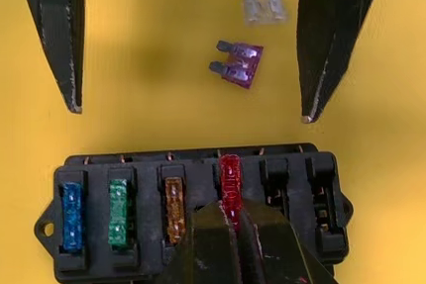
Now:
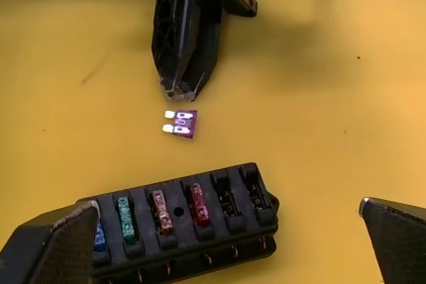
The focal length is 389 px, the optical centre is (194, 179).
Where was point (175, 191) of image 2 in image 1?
[203, 179]
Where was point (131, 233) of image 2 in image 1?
[121, 240]
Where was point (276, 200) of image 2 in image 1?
[350, 206]
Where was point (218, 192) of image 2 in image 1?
[267, 190]
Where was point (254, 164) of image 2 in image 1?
[331, 157]
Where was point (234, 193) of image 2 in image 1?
[291, 197]
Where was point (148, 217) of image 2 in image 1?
[154, 212]
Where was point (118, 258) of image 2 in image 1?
[101, 267]
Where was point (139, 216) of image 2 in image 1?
[141, 208]
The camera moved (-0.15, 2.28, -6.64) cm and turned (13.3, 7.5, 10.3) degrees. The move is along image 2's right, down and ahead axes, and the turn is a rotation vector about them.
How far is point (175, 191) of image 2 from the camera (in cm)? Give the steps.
Match in image 1: (203, 179)
Lens distortion: small
With the camera's turn undone = (203, 179) rotated by (-13.3, -7.5, -10.3) degrees = (160, 274)
Shift in y = 274 - 191 = 83 px
Pixels from centre = 274 - 179 = 95 px
Depth = (focal length × move down - pixels from centre × move ahead) / shift = (389 × 2.28 - 95 × (-6.64)) / 83 = (886.92 - (-630.8)) / 83 = 1517.72 / 83 = 18.3 cm
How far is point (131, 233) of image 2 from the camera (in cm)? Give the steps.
Match in image 1: (121, 240)
Lens distortion: small
With the camera's turn undone = (121, 240) rotated by (-13.3, -7.5, -10.3) degrees = (82, 360)
Shift in y = 360 - 233 = 127 px
Pixels from centre = 360 - 179 = 181 px
Depth = (focal length × move down - pixels from centre × move ahead) / shift = (389 × 2.28 - 181 × (-6.64)) / 127 = (886.92 - (-1201.84)) / 127 = 2088.76 / 127 = 16.4 cm
